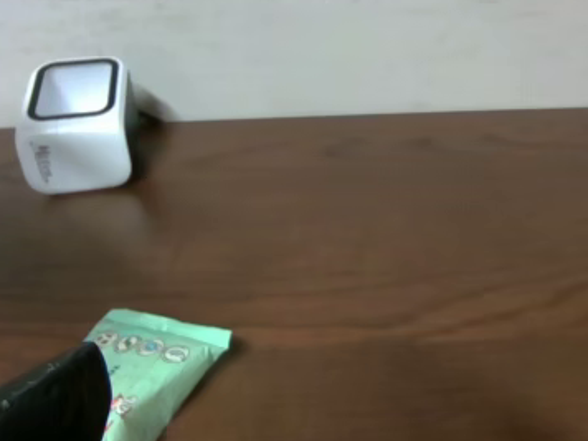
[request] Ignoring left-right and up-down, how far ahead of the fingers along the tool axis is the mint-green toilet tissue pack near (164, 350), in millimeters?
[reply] approximately 145 millimeters
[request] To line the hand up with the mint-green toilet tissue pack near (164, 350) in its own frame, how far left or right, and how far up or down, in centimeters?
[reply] 11 centimeters left, 12 centimeters down
